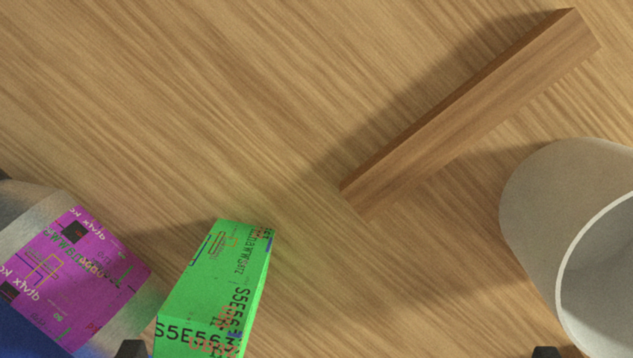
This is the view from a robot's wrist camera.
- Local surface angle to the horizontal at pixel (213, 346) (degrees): 0
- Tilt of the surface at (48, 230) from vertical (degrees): 33
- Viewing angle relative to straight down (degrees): 18
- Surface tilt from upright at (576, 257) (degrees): 90
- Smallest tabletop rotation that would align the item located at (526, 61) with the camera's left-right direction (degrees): 41
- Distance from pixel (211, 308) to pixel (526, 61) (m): 0.169
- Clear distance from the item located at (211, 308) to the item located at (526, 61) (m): 0.044
